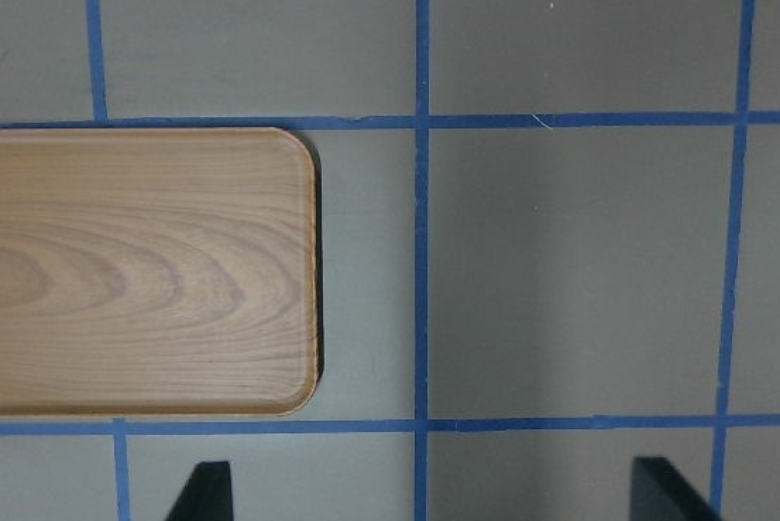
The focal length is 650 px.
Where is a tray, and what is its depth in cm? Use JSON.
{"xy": [116, 273], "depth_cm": 50.8}
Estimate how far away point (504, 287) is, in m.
0.51
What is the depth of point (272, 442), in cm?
52.8
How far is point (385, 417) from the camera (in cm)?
52.6
